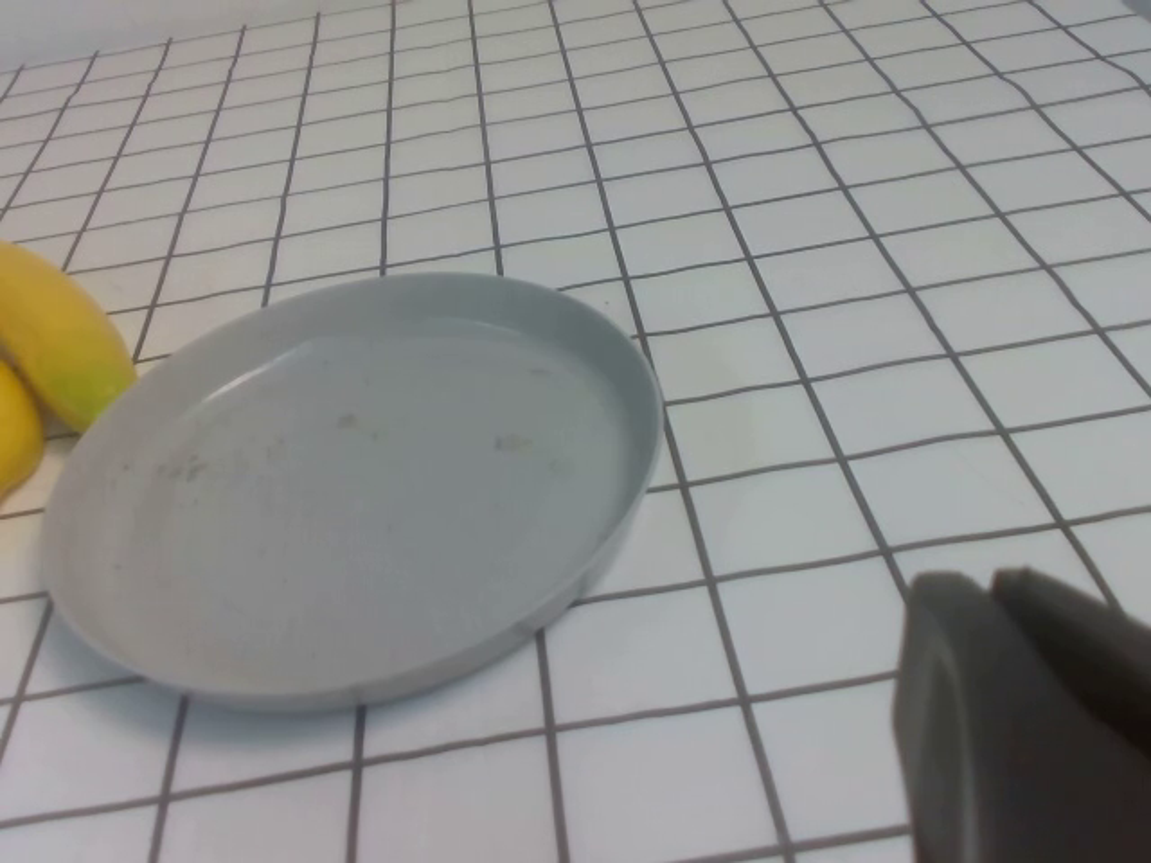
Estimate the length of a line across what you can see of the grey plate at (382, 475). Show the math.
Real span ≈ 18.5 cm
Opposite edges: (61, 612), (651, 377)
Span in pixels = √((651 − 61)² + (612 − 377)²) = 635 px
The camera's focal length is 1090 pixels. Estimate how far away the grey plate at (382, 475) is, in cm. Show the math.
Distance from the camera = focal length × real span ÷ span in pixels = 1090 × 18.5 ÷ 635 = 31.8 cm
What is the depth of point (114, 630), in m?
0.312
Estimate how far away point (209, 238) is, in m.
0.495
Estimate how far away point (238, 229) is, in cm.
49.8
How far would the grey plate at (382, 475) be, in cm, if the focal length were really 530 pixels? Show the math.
Distance from the camera = focal length × real span ÷ span in pixels = 530 × 18.5 ÷ 635 = 15.4 cm
